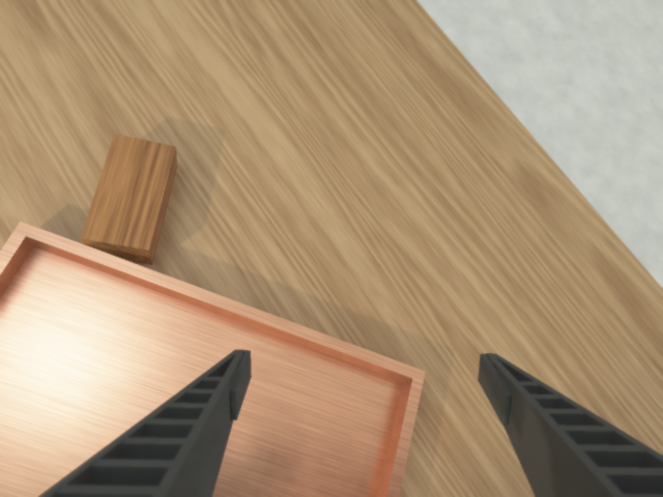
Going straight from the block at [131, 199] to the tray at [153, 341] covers 3.8 in.
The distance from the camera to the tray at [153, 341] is 13.0 in.
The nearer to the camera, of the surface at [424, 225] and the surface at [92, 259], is the surface at [92, 259].
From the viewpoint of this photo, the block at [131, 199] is 13.3 in away.
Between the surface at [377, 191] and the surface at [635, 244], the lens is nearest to the surface at [377, 191].
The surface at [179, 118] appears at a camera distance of 15.9 in.
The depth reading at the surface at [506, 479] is 14.0 in.
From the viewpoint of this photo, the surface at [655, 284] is 18.1 in away.
